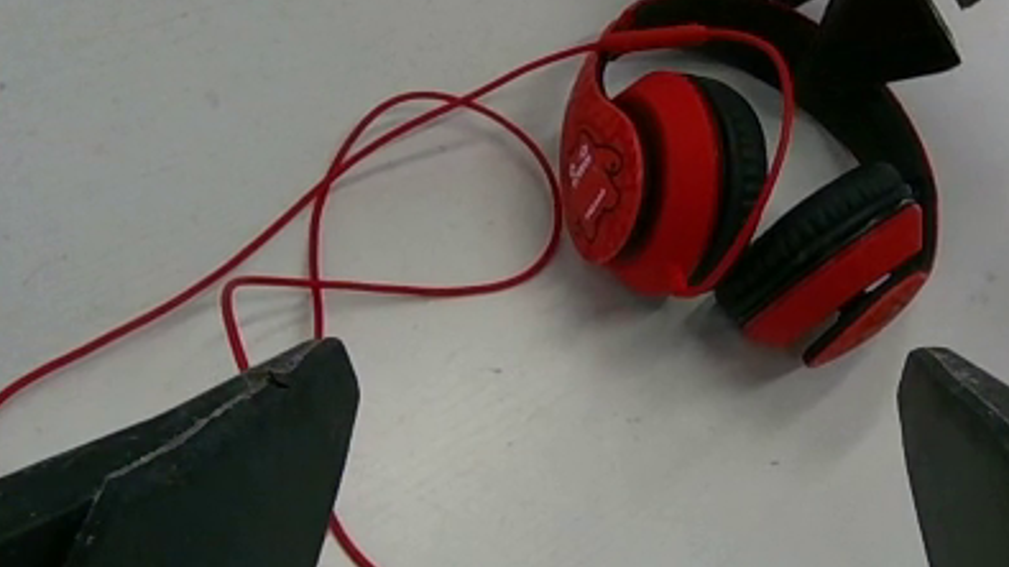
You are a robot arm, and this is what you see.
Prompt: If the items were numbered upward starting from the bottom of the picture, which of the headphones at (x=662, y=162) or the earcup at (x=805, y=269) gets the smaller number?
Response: the earcup

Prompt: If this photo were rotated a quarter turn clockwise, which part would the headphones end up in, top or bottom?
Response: bottom

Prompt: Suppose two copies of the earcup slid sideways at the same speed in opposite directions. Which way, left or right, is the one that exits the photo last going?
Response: left

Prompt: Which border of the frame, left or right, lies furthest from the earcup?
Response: left

